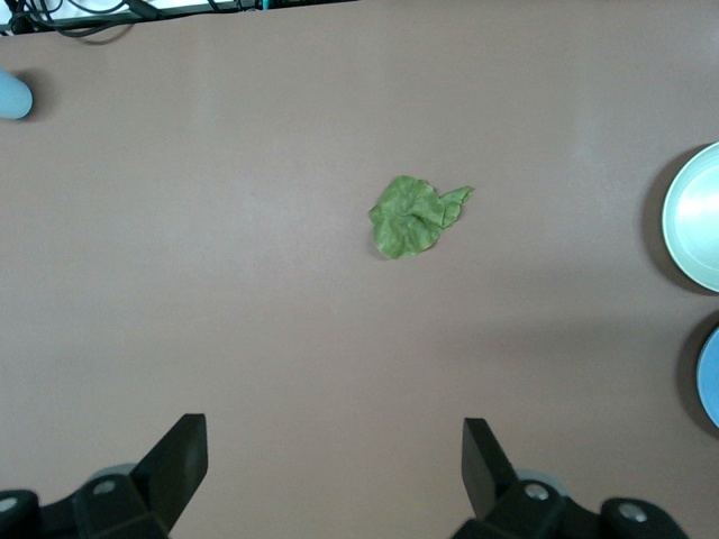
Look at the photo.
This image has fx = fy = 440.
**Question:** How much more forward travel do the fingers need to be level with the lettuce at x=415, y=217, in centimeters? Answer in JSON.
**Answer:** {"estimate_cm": 42.6}

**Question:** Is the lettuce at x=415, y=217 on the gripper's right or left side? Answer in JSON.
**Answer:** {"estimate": "right"}

